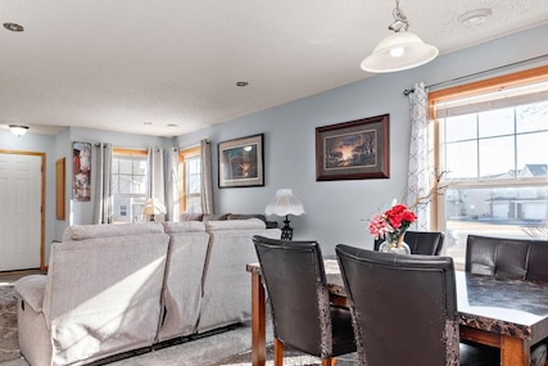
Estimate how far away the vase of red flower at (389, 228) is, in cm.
216.4
